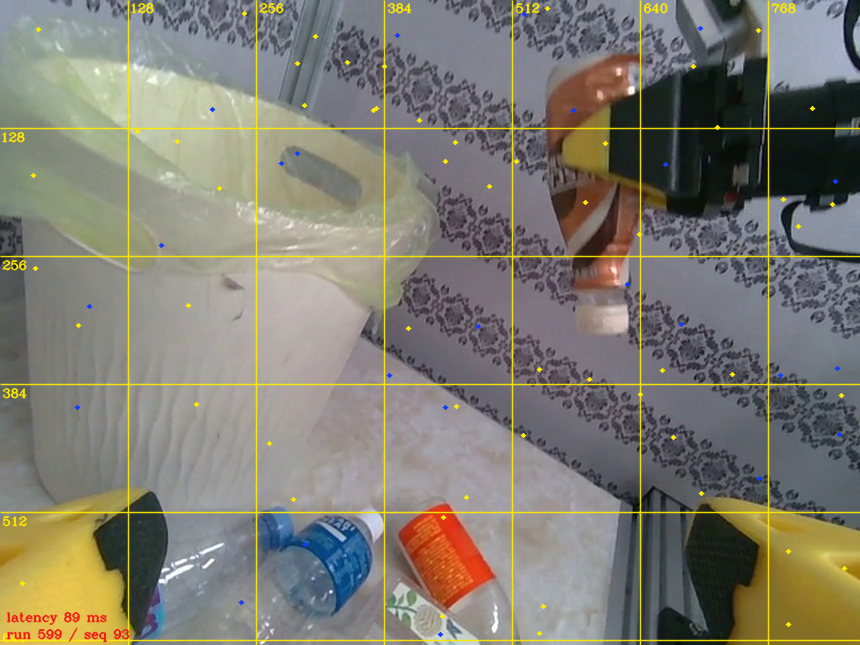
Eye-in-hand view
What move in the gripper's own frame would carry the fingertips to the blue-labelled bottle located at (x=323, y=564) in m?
left 0.073 m, down 0.251 m and forward 0.197 m
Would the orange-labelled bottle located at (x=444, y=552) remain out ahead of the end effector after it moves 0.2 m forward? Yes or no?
yes
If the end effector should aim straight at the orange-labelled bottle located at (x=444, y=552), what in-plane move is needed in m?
right 0.016 m and down 0.286 m
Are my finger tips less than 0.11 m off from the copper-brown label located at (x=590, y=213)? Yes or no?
no
